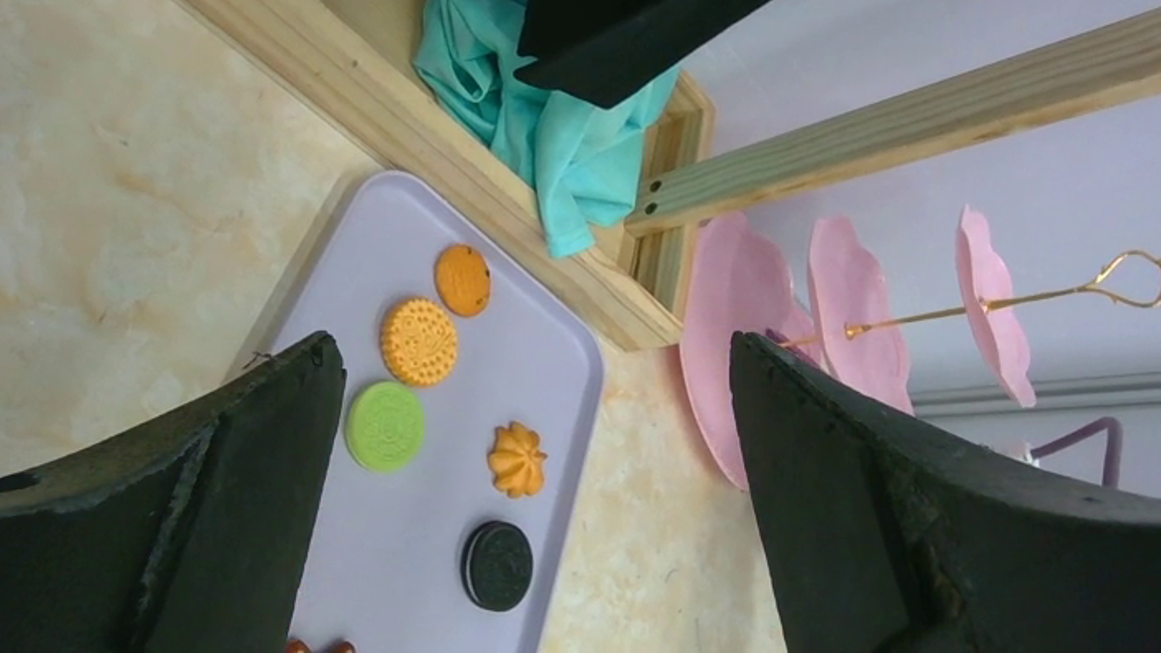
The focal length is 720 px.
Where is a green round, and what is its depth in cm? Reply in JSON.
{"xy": [384, 433], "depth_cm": 36.4}
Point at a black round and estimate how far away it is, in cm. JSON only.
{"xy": [495, 569], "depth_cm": 39.0}
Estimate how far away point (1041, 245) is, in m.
0.675
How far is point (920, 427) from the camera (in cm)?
9.6
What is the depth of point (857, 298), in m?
0.612
